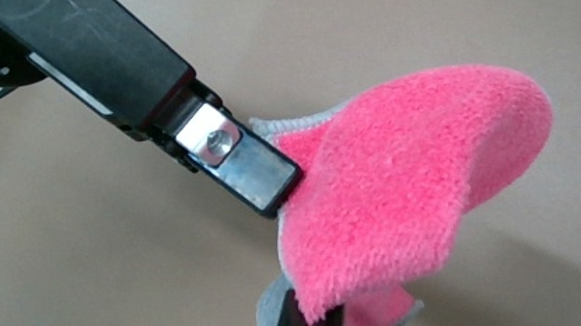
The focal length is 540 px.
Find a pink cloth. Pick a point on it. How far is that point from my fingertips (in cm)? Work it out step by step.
Where the fingertips would meet: at (317, 323), depth ~ 16.4 cm
Pink cloth: at (419, 167), depth ~ 15.4 cm
Ahead = object depth - fingertip depth = 15.4 - 16.4 = -1.0 cm
Right of the fingertips ~ 2.9 cm
Down from the fingertips ~ -4.8 cm
Total distance = sqrt(ahead**2 + right**2 + down**2) = sqrt((-1.0)**2 + 2.9**2 + (-4.8)**2) = 5.7 cm
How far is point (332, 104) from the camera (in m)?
0.57
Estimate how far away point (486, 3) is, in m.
0.54
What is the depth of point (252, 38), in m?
0.62
